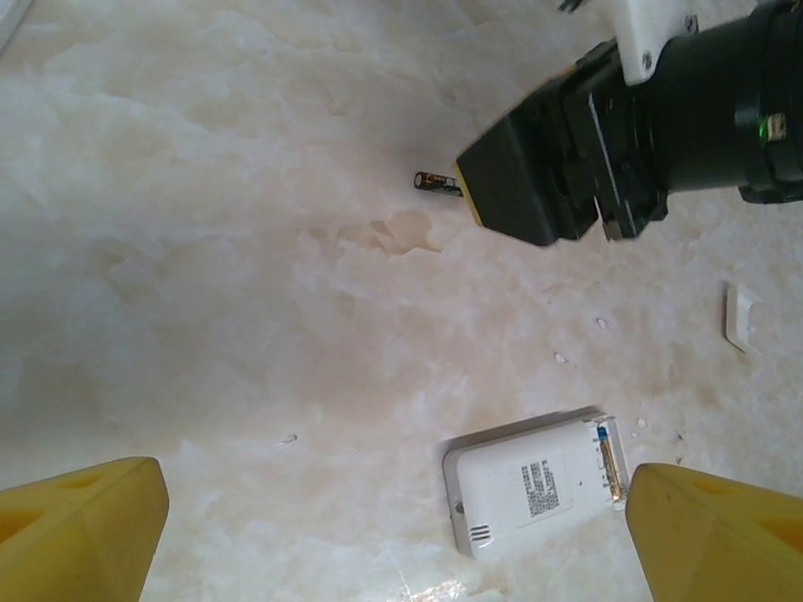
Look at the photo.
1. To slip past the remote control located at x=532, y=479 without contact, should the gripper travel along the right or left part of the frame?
Left.
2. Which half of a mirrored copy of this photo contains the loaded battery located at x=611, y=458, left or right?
Left.
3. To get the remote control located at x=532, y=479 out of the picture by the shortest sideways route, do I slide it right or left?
Right.
